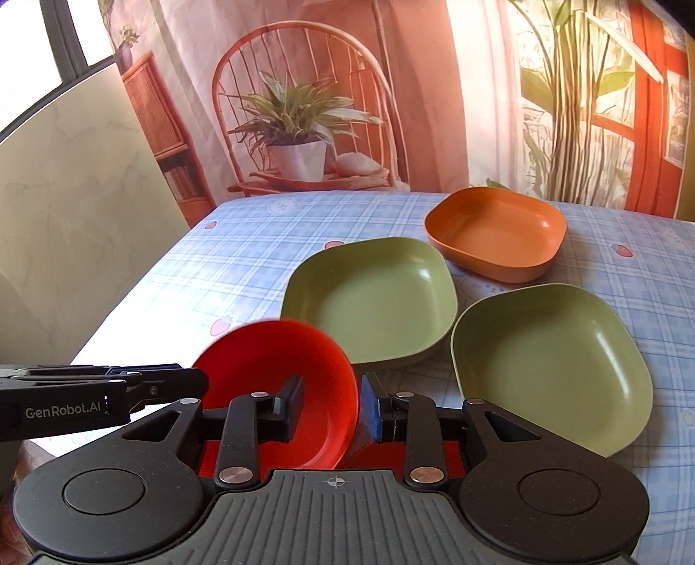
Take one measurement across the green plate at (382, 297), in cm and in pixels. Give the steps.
Actual size ≈ 14.5 cm
Opposite edges: (280, 316), (455, 294)
Apparent size = √((455 − 280)² + (316 − 294)²) = 176 px
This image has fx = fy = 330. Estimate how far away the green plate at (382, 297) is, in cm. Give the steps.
Depth = focal length × actual size / apparent size = 330 × 14.5 / 176 = 27.2 cm
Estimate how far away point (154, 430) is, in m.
0.070
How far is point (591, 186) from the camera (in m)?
0.367
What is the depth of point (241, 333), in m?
0.193
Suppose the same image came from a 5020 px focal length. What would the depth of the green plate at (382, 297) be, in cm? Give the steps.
Depth = focal length × actual size / apparent size = 5020 × 14.5 / 176 = 413.6 cm
